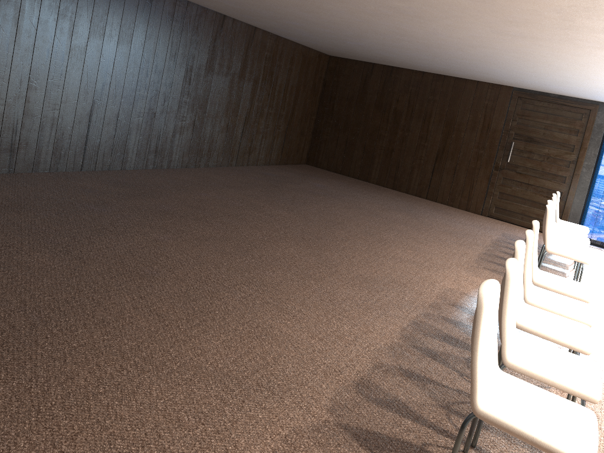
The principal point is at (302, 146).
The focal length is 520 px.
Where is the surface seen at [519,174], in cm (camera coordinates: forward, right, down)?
(944, 397, 50)

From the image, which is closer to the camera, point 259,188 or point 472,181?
point 259,188

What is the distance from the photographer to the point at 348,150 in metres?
11.1

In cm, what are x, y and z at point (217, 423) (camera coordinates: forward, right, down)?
(232, -38, 124)

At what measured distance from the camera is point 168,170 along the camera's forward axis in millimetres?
7613

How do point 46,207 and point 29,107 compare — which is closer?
point 46,207

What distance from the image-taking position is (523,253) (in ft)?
11.2

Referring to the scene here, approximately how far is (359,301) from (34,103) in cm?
413

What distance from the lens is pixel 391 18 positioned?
5.28 metres

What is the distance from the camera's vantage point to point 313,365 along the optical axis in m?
3.00

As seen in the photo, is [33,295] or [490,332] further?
[33,295]

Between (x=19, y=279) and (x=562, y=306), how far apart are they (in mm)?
3648

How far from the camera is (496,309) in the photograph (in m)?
2.36

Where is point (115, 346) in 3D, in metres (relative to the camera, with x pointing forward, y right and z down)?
(2.76, -1.00, 1.07)

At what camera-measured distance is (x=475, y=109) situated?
980 cm

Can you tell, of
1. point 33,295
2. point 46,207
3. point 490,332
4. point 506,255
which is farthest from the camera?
point 506,255

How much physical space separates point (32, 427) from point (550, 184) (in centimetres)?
901

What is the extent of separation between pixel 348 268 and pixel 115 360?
2.67 m

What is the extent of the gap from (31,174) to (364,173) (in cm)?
668

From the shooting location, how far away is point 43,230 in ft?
13.8

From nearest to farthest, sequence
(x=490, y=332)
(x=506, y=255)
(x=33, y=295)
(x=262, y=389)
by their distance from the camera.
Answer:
(x=490, y=332)
(x=262, y=389)
(x=33, y=295)
(x=506, y=255)

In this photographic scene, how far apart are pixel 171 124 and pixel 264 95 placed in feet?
7.71

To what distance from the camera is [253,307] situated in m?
3.61
